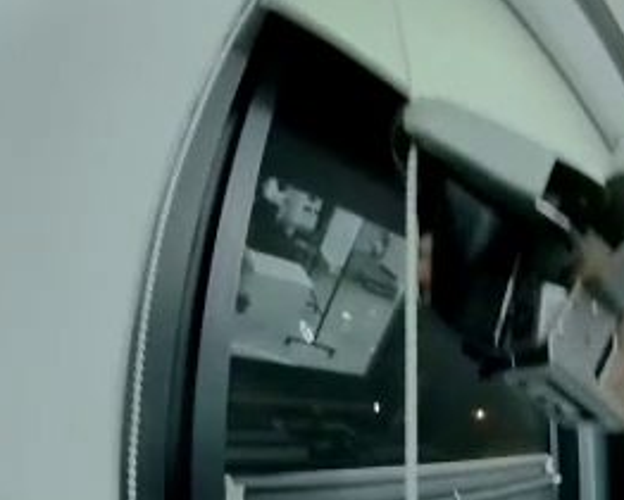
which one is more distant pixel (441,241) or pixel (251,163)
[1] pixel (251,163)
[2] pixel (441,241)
1
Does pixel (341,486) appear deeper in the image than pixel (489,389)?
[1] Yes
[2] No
2
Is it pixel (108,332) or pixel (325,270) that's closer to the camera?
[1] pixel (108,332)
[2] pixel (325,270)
1
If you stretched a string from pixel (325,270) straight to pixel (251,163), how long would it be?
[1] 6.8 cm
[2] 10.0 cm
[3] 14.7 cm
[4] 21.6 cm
3
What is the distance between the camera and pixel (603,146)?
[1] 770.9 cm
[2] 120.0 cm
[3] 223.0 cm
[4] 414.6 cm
2
